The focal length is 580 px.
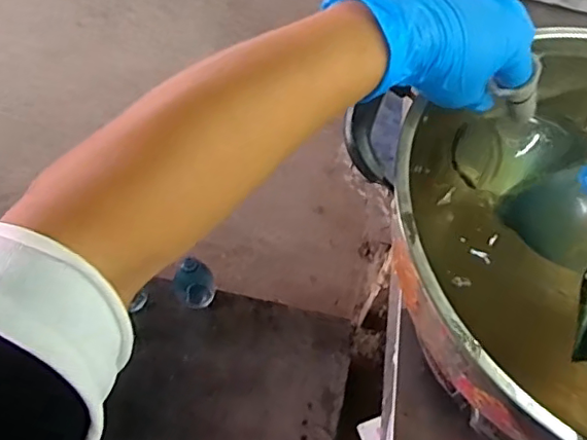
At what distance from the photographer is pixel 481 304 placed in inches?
17.43

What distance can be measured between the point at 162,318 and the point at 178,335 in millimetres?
47

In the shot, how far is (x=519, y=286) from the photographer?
1.415 feet

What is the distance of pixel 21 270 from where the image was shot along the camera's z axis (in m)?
0.217

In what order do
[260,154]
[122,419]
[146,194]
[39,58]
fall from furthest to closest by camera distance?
[39,58] > [122,419] > [260,154] > [146,194]

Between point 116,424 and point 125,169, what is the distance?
88.6 centimetres

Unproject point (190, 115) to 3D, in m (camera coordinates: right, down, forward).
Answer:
(-0.045, -0.046, 0.256)

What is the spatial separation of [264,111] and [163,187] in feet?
0.203

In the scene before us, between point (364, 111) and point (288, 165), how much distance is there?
95.8 cm

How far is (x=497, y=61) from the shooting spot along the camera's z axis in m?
0.349

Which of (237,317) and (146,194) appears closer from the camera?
(146,194)

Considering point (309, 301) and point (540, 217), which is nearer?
point (540, 217)

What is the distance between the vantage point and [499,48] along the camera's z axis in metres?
0.343

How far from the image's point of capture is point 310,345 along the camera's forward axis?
3.519 feet

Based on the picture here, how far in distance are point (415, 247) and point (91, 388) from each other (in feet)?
0.630

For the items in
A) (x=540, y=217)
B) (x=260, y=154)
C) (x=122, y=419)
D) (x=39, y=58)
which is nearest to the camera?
(x=260, y=154)

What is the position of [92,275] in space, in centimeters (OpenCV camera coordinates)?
(-7.9, 2.2, 22.8)

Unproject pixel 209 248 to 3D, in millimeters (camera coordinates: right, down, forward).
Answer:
(-189, 64, 1313)

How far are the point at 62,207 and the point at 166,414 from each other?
863mm

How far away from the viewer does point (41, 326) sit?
8.27 inches

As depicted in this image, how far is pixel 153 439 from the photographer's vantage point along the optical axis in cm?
99.8

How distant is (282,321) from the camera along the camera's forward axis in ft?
3.582

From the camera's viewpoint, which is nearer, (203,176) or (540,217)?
(203,176)
